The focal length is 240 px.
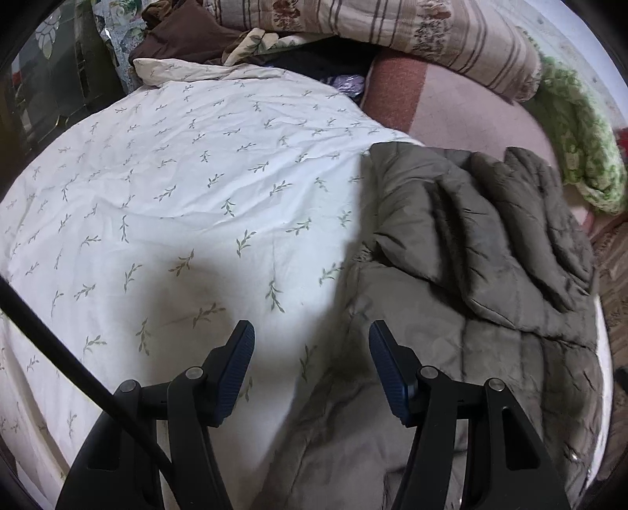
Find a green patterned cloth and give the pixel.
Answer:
(580, 137)

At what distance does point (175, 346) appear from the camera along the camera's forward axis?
13.7 cm

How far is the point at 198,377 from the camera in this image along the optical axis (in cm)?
7.0

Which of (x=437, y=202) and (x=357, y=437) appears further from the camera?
(x=437, y=202)

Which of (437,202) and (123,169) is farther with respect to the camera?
(123,169)

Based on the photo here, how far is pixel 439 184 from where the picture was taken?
189 millimetres

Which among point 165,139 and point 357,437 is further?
point 165,139

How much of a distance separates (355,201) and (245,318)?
0.169m

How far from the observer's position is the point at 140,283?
0.153 metres

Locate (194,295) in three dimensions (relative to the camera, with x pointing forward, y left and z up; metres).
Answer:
(0.160, 0.086, -0.024)

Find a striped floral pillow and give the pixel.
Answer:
(392, 28)

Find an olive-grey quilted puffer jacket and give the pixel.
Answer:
(463,274)

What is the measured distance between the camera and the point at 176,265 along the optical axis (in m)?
0.169

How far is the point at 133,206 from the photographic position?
0.191 m

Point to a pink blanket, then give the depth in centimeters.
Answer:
[463,114], 34.8 centimeters

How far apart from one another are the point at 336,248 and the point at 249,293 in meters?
0.086

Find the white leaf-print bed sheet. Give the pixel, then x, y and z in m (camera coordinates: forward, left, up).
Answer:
(176,204), at (0.203, 0.132, 0.057)

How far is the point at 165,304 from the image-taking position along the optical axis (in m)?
0.151

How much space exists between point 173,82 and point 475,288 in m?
0.571

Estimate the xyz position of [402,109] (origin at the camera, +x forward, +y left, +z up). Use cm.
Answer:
(38.7, -17.7, 30.5)

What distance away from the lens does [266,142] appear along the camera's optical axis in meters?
0.281

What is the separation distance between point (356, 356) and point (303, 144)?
0.265 meters
